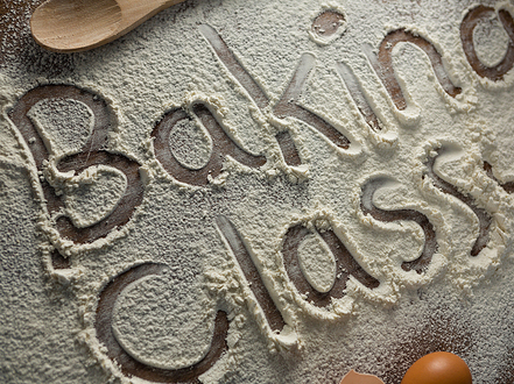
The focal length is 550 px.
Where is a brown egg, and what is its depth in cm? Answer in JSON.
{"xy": [438, 370], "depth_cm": 39.3}
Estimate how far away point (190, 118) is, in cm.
44.3
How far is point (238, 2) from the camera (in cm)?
47.1
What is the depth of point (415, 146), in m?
0.458
